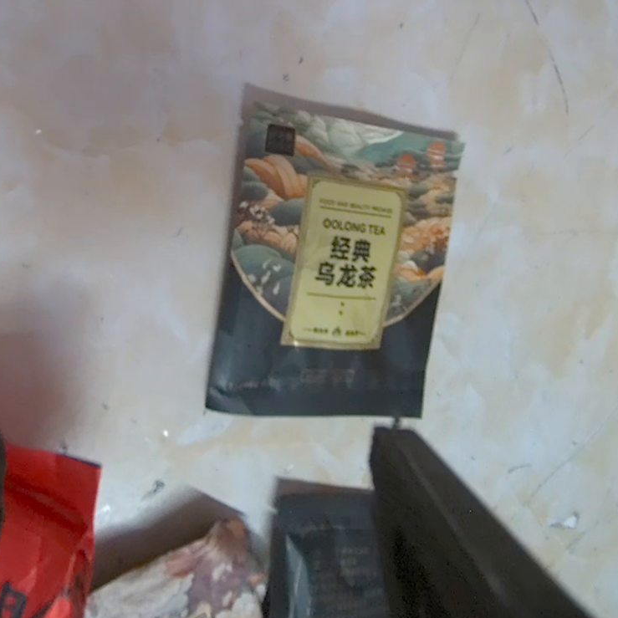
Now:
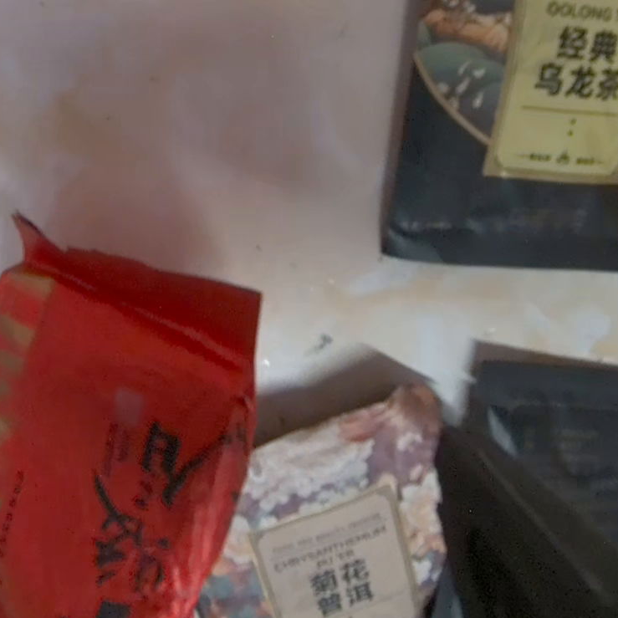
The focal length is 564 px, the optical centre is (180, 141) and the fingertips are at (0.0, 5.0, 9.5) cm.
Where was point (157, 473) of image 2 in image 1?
out of view
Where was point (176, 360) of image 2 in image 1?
[28, 524]
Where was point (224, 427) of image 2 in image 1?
[66, 581]
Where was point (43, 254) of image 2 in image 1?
out of view
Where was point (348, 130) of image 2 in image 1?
[182, 308]
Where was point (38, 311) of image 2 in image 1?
out of view
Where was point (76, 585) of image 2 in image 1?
out of view
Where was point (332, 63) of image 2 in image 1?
[171, 256]
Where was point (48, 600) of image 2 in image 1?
out of view
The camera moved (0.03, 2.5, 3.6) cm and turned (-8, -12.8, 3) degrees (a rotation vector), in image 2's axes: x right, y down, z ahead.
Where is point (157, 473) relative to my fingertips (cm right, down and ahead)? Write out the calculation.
In image 1: out of view, so can't triangulate
Depth ≈ 9.6 cm
Right of the camera ≈ -0.4 cm
Down from the camera ≈ 5.3 cm
Offset = (right, down, depth) - fingertips = (-0.4, 5.3, 9.6) - (0.0, 5.0, 9.5) = (-0.4, 0.3, 0.1) cm
Would the fingertips close on that exact spot? yes
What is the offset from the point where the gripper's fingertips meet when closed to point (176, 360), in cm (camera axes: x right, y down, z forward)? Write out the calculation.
In image 1: (28, 524)
Lens distortion: small, but non-square pixels can throw off triangulation
Depth ≈ 9.9 cm
Right of the camera ≈ -0.1 cm
Down from the camera ≈ 3.6 cm
Offset = (right, down, depth) - fingertips = (-0.1, 3.6, 9.9) - (0.0, 5.0, 9.5) = (-0.1, -1.4, 0.4) cm
Would the fingertips close on that exact spot? maybe
